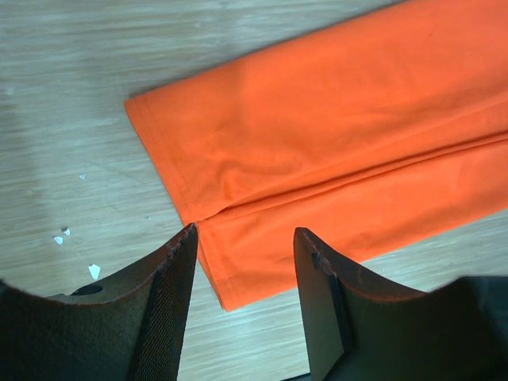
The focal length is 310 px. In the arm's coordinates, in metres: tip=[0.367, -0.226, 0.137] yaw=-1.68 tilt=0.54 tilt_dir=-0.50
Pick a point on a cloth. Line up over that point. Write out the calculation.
Cloth: pixel (359, 131)
Going straight down, the gripper lands at: (217, 162)
Gap right in the picture ≈ 0.124 m
Gap up in the picture ≈ 0.022 m
Picture right, in the arm's axes = (cos(yaw), sin(yaw)) = (cos(-1.68), sin(-1.68)) = (-0.109, -0.994)
Picture up, in the arm's axes = (-sin(yaw), cos(yaw)) = (0.994, -0.109)
Move = gap right * picture right + gap up * picture up = 0.124 * (-0.109, -0.994) + 0.022 * (0.994, -0.109) = (0.008, -0.126) m
Target = tip + move = (0.367, -0.226) + (0.008, -0.126) = (0.375, -0.352) m
Distance to move = sqrt(0.008^2 + (-0.126)^2) = 0.126 m
Lined up before moving (within 0.02 m)? 0.126 >= 0.02, so no
